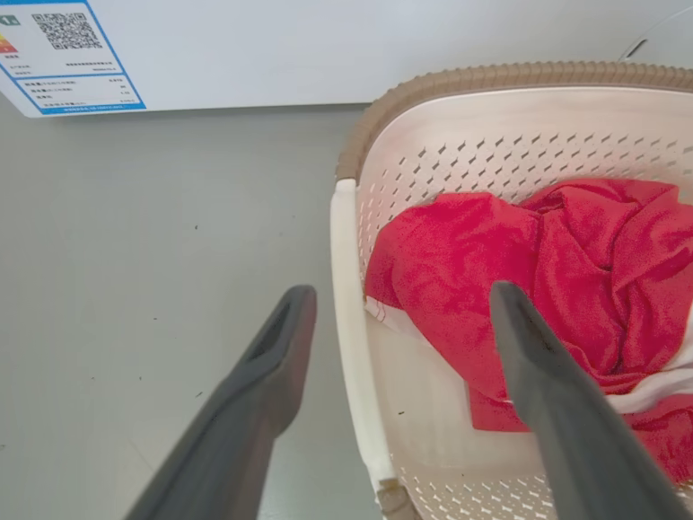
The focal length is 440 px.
Pixel (642, 260) lies at roughly 26 centimeters from the camera.
The segment joining pixel (604, 346) and pixel (666, 226) has a length of 9 centimeters.
Pixel (684, 400) sits 22 centimeters from the camera.
From the lens, pixel (574, 190) is about 29 centimeters away.
Straight-line distance, pixel (626, 293) to pixel (642, 260): 2 centimeters.
